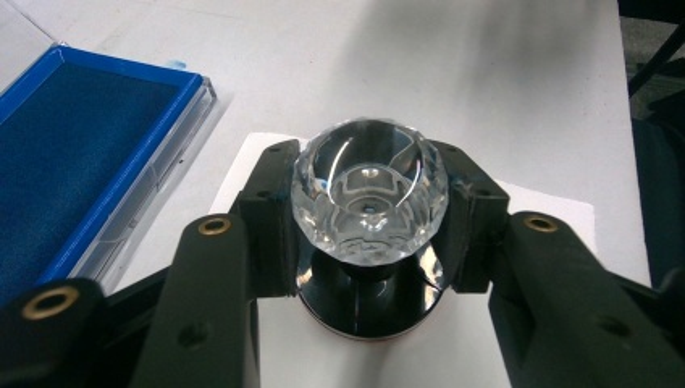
(1) Is the gap between the camera and the point at x=328, y=75 smaller than 40 cm?
Solution: yes
(2) Is the gap between the camera and the point at x=293, y=235 smaller than 5.5 cm?
Solution: no
(3) Is the gap between the camera and the point at x=656, y=214 smaller than 9 cm?
Solution: no
(4) Is the gap between the camera and the point at x=214, y=206 smaller than 7 cm?
Solution: no
(5) Is the gap between the camera and the point at x=89, y=94 smaller than 10 cm?
Solution: no
(6) Is the gap between the camera and the point at x=225, y=29 smaller than 50 cm?
Solution: yes
(7) I'd like the distance from the camera to the point at x=533, y=133. In cm, please. Tell me briefly.
Solution: In this image, the depth of the point at x=533, y=133 is roughly 15.9 cm.
